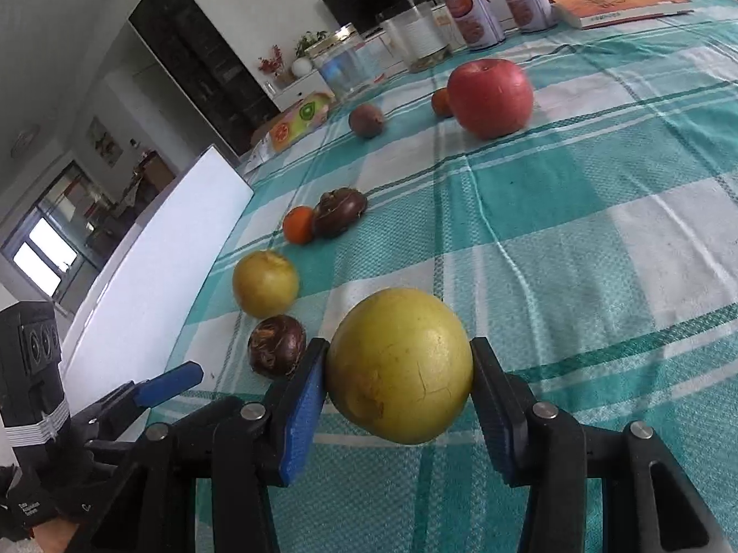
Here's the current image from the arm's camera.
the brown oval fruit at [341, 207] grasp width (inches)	2
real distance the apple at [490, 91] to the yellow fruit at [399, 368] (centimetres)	20
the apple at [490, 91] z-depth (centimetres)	21
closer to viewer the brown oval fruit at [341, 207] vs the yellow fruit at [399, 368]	yellow fruit
